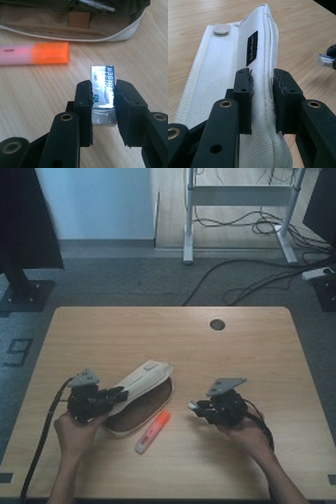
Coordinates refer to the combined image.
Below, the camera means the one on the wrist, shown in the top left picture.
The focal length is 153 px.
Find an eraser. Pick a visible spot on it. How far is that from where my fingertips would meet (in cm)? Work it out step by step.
Where the fingertips would meet: at (102, 92), depth ≈ 11.2 cm
Eraser: at (103, 94), depth ≈ 9.3 cm
Ahead = object depth - fingertip depth = 9.3 - 11.2 = -1.9 cm
Right of the fingertips ≈ -0.1 cm
Down from the fingertips ≈ 0.0 cm
Straight-line distance = √(ahead² + right² + down²) = √((-1.9)² + (-0.1)² + 0.0²) = 1.9 cm
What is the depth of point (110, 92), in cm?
9.3
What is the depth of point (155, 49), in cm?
17.9
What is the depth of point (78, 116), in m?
0.071
